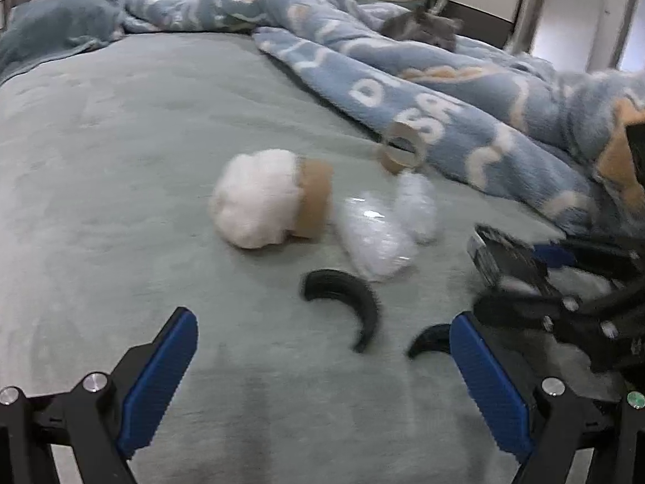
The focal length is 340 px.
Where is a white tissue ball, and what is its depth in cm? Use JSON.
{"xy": [255, 203], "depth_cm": 18.8}
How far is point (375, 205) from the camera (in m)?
0.23
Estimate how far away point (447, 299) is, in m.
0.20
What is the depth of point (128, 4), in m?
0.76
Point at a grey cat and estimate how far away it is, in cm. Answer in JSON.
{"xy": [418, 24], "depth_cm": 57.6}
